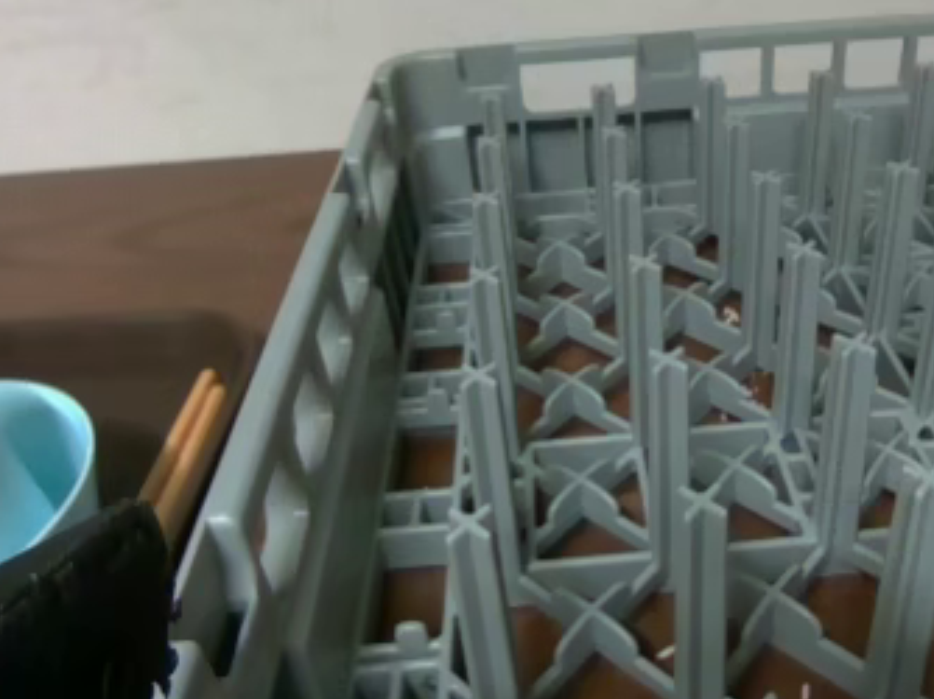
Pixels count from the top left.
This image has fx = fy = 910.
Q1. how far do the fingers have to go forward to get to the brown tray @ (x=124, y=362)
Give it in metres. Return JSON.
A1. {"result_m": 0.280}

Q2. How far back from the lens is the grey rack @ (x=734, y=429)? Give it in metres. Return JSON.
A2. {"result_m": 0.329}

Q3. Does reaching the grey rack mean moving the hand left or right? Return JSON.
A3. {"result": "right"}

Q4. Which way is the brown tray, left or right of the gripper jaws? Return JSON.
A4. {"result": "left"}

